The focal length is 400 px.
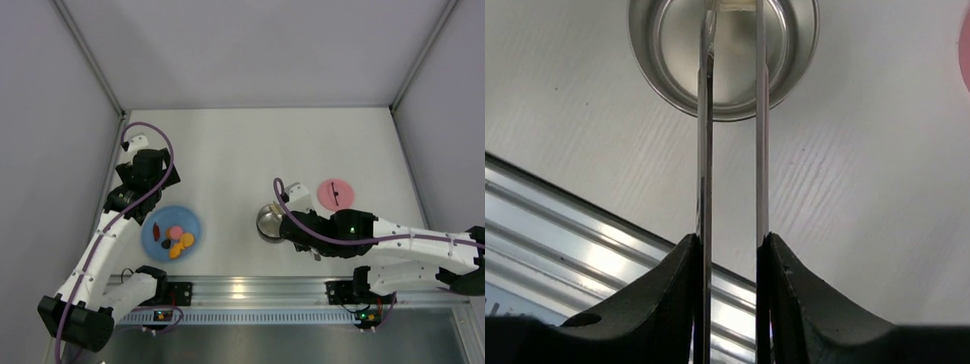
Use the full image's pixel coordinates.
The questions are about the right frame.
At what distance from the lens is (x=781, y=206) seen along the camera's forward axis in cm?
32.6

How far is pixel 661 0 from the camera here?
0.283 m

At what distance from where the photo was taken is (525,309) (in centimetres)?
33.8

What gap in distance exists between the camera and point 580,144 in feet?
1.038

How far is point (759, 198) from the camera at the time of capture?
323 mm

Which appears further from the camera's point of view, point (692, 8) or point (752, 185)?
point (752, 185)

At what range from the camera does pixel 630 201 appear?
324mm

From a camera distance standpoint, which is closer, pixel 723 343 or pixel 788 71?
pixel 788 71

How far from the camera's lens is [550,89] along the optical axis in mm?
310

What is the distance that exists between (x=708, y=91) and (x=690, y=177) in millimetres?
70

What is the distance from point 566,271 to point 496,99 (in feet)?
0.483

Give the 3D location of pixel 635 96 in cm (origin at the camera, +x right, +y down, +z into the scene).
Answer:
(-7.0, -6.6, 31.1)

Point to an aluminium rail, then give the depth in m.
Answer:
[517, 214], 0.324 m

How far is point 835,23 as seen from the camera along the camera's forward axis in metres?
0.303

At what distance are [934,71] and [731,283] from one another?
239 mm

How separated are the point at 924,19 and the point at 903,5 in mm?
20

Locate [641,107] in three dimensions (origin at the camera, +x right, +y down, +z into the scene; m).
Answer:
(-0.067, -0.058, 0.312)
